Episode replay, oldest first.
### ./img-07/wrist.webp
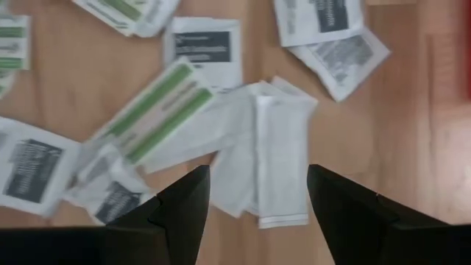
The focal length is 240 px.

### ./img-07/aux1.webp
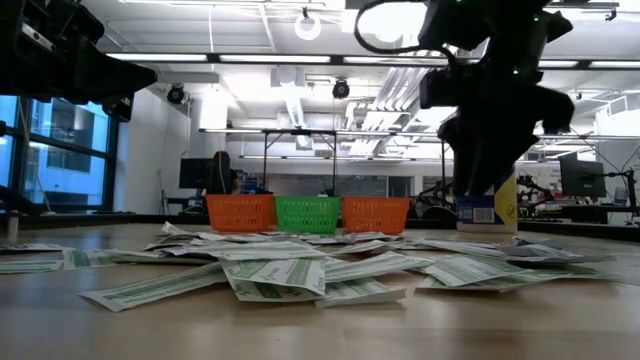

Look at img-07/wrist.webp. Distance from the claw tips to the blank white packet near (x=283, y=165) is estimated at 6.0cm.
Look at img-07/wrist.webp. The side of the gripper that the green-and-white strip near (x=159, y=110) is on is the left.
